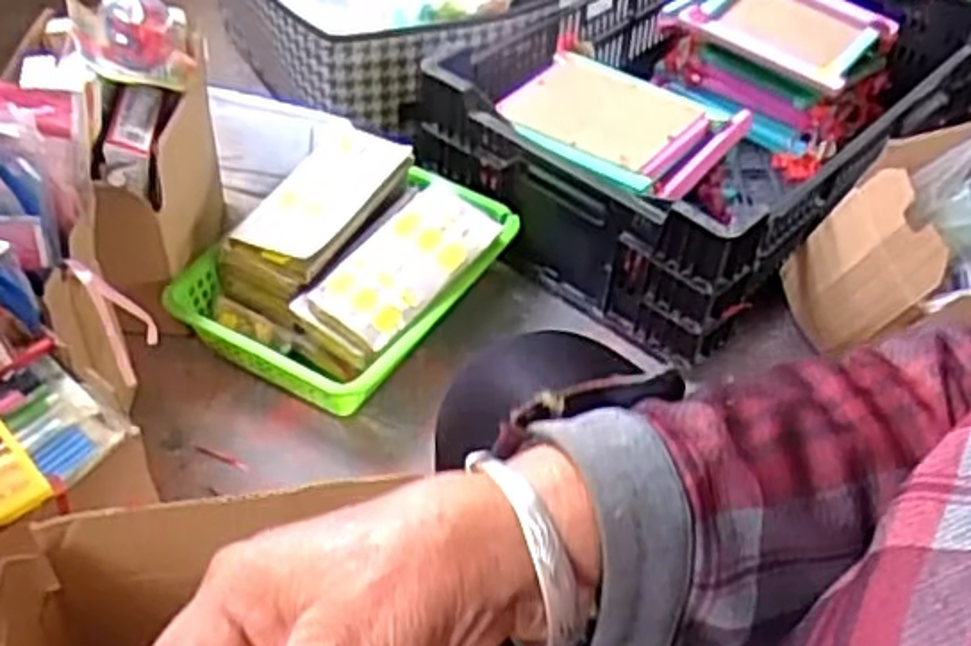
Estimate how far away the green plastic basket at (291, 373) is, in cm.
107.7
